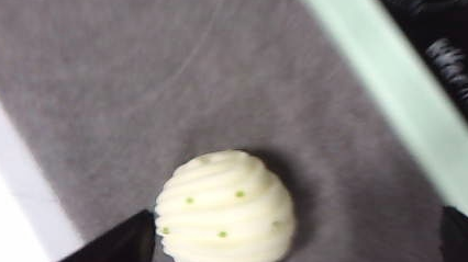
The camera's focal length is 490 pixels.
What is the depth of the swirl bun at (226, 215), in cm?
19.4
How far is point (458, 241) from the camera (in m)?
0.107
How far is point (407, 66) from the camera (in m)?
0.166
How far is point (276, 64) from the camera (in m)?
0.226
